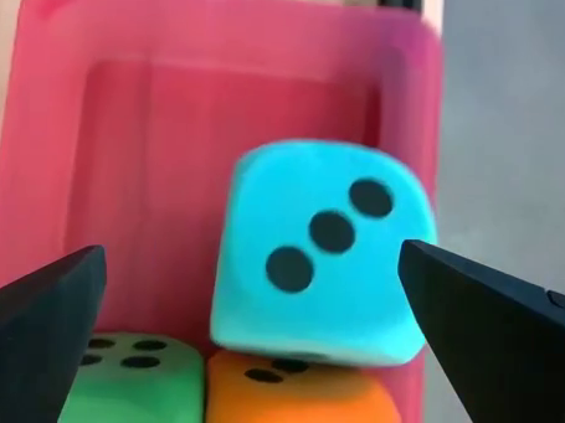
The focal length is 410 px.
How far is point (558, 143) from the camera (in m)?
1.130
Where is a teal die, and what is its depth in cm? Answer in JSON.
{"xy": [318, 268], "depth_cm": 15.0}
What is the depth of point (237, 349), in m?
0.158
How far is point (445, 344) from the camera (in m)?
0.090
